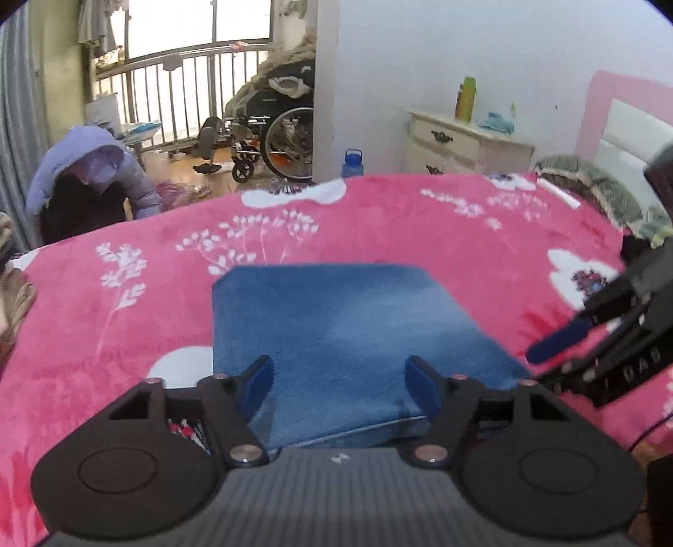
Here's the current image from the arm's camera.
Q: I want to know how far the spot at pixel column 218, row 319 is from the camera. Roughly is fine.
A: Somewhere near 23 cm.
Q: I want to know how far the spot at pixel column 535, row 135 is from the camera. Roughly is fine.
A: Somewhere near 112 cm.
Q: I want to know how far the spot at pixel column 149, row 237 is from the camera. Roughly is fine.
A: Somewhere near 41 cm.
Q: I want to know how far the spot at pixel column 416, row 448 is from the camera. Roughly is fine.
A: Somewhere near 6 cm.
